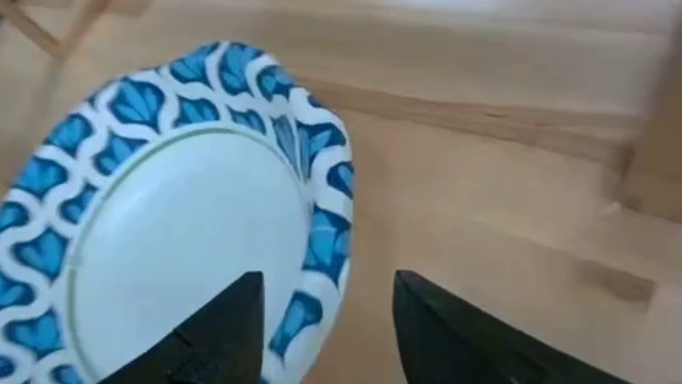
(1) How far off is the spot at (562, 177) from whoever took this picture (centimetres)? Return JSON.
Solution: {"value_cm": 16.7}
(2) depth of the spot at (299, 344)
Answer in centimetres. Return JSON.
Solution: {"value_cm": 12.7}
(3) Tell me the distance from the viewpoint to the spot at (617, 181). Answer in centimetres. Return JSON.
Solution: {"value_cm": 16.0}
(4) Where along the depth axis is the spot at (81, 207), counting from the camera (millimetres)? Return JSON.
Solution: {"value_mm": 228}
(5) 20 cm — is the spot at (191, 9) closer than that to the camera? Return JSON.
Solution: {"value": false}
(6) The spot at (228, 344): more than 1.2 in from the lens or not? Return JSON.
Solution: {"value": true}
